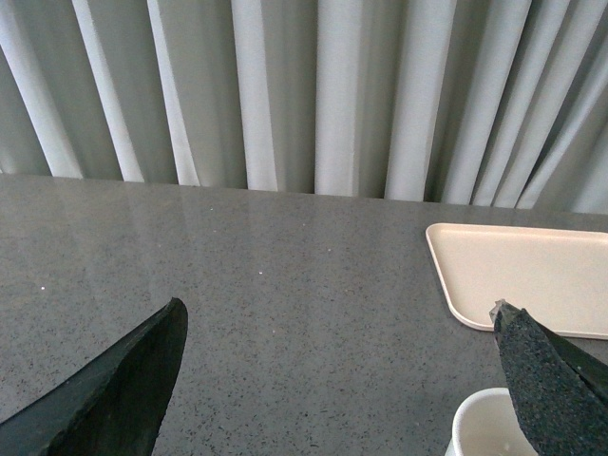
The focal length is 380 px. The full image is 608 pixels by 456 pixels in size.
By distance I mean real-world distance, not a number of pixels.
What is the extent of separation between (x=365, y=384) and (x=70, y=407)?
33.4 cm

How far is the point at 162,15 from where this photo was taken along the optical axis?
541 mm

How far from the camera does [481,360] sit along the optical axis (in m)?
0.387

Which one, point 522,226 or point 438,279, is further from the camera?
point 522,226

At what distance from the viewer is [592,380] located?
0.232 feet

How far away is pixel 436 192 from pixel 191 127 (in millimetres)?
464

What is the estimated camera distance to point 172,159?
0.747 metres

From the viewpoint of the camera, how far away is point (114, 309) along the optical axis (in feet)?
1.447

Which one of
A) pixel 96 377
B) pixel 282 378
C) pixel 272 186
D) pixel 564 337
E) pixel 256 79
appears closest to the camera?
pixel 96 377

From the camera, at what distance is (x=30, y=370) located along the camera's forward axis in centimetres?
36.9

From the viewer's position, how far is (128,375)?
0.072 metres

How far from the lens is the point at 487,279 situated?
497 millimetres

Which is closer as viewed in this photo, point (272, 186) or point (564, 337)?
point (564, 337)

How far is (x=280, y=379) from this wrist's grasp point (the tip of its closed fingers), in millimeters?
288

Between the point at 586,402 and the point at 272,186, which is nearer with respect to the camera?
the point at 586,402

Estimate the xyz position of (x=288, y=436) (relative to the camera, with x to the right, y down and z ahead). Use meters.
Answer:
(-0.012, 0.170, 0.316)

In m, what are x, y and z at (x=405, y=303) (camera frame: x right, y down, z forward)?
(0.123, 0.084, 0.457)

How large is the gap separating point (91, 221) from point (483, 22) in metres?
0.668

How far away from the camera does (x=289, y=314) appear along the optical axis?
436 millimetres

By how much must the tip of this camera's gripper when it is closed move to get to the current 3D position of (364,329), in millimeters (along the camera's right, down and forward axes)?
(59, 84, 318)

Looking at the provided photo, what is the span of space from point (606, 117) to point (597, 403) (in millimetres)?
719

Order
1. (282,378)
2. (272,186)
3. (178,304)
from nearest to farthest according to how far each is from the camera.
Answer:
(178,304), (282,378), (272,186)

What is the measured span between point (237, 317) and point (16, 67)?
0.594m

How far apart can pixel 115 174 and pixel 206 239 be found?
1.149ft

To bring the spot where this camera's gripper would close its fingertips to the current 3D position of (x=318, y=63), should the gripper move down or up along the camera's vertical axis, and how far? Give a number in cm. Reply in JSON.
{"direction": "up", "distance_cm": 28.8}

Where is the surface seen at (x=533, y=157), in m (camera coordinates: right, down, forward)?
(0.375, -0.124, 0.612)

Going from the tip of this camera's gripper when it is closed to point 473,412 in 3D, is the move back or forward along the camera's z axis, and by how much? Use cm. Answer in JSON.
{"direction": "forward", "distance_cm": 15.3}
